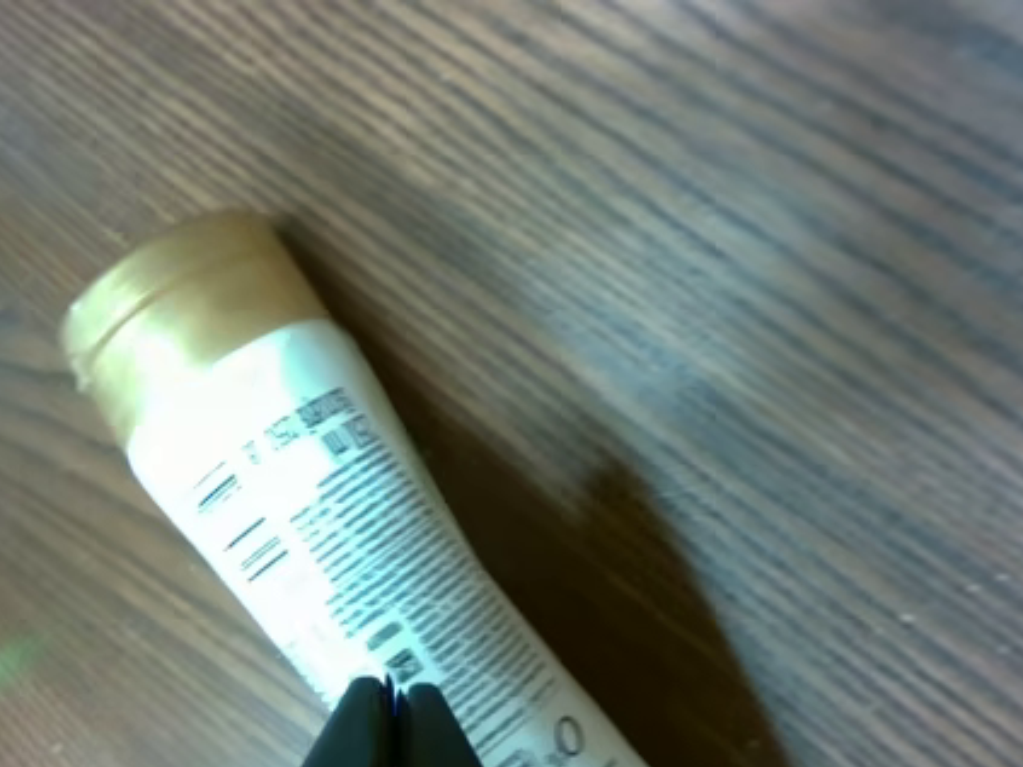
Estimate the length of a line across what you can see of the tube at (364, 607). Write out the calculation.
True span ≈ 3.5 cm
Edge pixels: (290, 661), (461, 538)
Span in pixels = sqrt((461 - 290)^2 + (661 - 538)^2) = 211 px
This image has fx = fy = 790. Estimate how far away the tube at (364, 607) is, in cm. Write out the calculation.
Depth = focal length * true span / span in pixels = 790 * 3.5 / 211 = 13.1 cm
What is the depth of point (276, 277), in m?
0.141
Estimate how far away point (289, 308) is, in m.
0.137
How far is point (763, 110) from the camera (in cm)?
11.9
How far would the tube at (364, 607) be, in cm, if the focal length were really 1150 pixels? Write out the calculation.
Depth = focal length * true span / span in pixels = 1150 * 3.5 / 211 = 19.1 cm
